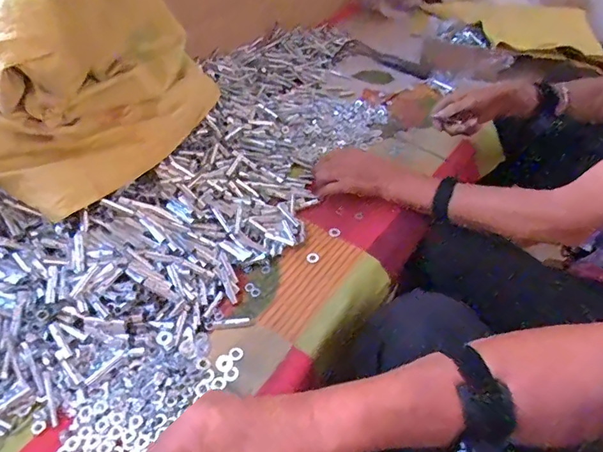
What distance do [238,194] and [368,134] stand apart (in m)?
0.29

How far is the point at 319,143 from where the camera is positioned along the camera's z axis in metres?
0.79

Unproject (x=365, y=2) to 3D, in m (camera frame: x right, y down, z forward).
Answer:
(0.192, -0.673, 1.333)

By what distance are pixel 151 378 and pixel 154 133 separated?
0.33 metres

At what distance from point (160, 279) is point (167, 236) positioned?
62mm

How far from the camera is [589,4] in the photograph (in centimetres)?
165.2

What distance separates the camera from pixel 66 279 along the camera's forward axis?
19.78 inches

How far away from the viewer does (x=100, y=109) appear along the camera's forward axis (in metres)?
0.58

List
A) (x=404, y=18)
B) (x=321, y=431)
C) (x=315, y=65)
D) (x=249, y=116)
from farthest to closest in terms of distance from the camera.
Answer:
(x=404, y=18), (x=315, y=65), (x=249, y=116), (x=321, y=431)

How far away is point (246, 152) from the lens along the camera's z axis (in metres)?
0.72

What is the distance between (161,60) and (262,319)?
40.1 cm

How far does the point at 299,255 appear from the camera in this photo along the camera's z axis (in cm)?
61.2

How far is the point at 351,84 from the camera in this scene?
964 mm

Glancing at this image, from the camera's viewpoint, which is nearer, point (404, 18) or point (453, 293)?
point (453, 293)

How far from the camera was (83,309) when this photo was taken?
1.617 feet

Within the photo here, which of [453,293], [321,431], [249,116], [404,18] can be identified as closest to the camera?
[321,431]

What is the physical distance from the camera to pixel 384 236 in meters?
0.66

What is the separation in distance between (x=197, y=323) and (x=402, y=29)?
113.6cm

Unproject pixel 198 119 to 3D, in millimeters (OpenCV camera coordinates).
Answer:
(-160, -165, 686)

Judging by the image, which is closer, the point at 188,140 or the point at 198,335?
the point at 198,335

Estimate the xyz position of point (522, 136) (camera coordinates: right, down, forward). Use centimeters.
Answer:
(44.4, -17.9, 88.7)

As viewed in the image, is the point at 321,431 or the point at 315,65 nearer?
the point at 321,431

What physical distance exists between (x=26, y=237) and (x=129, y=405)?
0.23 m
